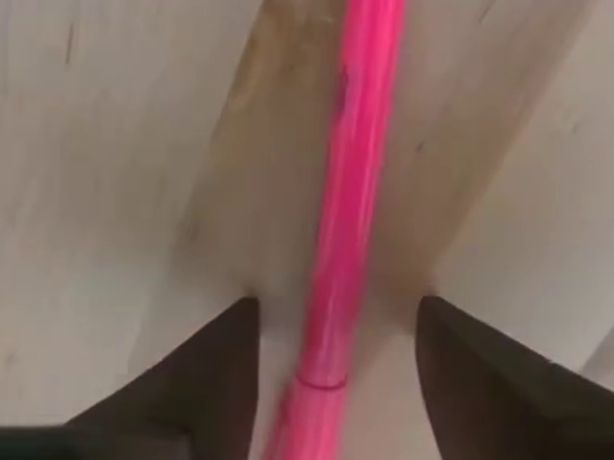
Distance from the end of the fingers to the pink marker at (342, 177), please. 32 millimeters.
